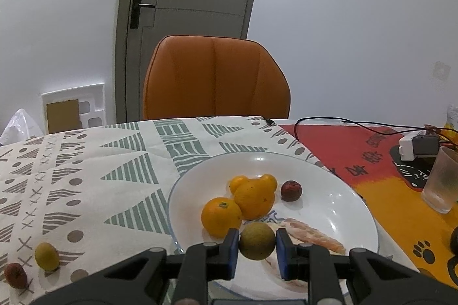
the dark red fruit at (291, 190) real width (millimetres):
26
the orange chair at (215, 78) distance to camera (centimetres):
71.1
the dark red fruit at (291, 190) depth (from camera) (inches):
11.2
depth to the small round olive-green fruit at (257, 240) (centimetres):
13.2
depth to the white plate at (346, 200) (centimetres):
27.0
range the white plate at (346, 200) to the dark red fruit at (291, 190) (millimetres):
67
